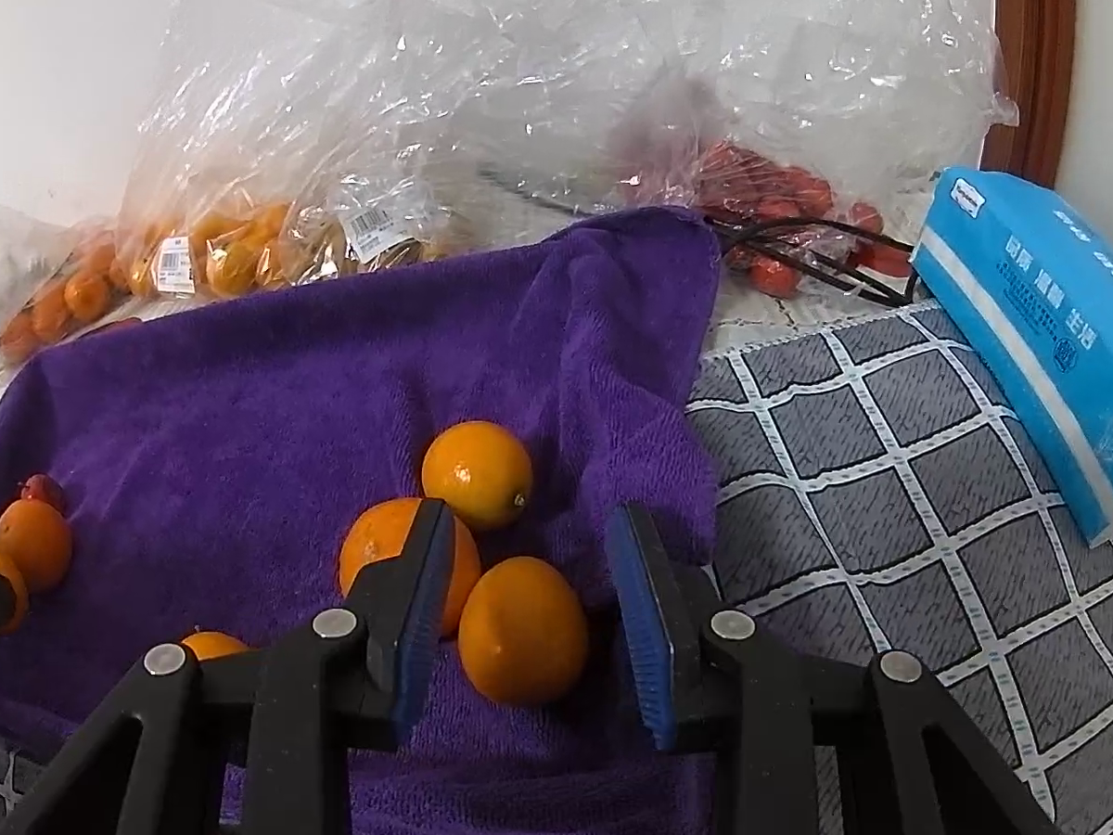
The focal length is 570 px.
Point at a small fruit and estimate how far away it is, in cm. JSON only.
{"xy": [478, 467], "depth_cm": 16.0}
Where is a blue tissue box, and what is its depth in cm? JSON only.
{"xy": [993, 232], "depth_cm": 16.2}
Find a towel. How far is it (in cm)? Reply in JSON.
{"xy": [215, 445], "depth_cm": 22.0}
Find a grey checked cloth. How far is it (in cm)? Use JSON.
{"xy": [890, 508], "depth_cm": 15.6}
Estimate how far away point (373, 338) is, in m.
0.25
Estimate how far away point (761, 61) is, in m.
0.30
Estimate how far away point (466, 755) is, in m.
0.12
